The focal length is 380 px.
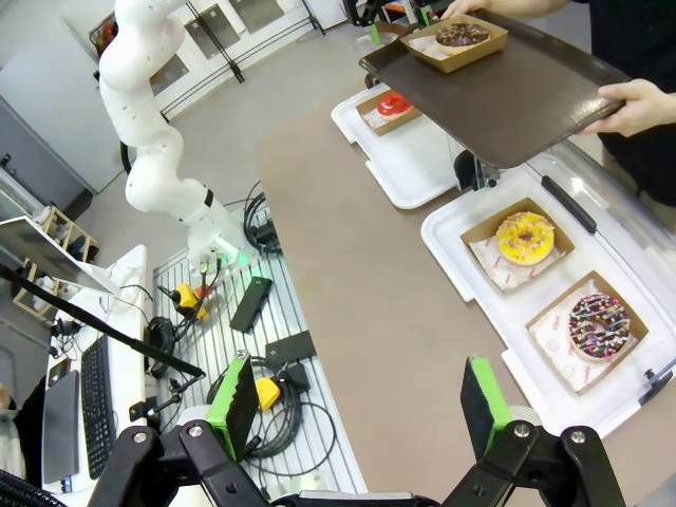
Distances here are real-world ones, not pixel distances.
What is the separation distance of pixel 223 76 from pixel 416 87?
408.1 centimetres

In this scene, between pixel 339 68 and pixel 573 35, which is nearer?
pixel 573 35

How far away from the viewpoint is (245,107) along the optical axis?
3.274 meters

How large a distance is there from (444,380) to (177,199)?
0.737m

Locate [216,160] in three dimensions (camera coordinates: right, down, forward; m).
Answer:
(-0.997, -0.824, 2.933)

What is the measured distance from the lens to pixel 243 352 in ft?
2.896

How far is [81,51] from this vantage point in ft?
9.402

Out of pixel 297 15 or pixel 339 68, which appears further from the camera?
pixel 297 15

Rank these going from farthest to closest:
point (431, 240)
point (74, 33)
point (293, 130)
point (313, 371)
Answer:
point (74, 33)
point (293, 130)
point (313, 371)
point (431, 240)

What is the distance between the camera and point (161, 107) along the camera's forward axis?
3883 mm

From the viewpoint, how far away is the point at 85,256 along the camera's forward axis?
9.737 feet

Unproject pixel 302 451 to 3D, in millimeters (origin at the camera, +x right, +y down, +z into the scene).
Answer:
(-72, 379, 699)

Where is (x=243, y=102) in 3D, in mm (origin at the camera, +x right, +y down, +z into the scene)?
(-904, -1502, 3350)

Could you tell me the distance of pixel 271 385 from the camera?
0.765m

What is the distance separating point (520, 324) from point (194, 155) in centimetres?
324.5

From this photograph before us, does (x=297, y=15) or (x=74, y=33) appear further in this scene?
(x=297, y=15)

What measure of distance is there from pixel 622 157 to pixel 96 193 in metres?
5.086

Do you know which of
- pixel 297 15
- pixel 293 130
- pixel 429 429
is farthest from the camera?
pixel 297 15

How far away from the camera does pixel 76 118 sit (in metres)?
3.341

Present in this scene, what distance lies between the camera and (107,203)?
3.773 meters

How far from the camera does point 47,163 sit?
11.456ft

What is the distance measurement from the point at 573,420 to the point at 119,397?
103.6 cm

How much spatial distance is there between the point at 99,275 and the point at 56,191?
4.049 metres
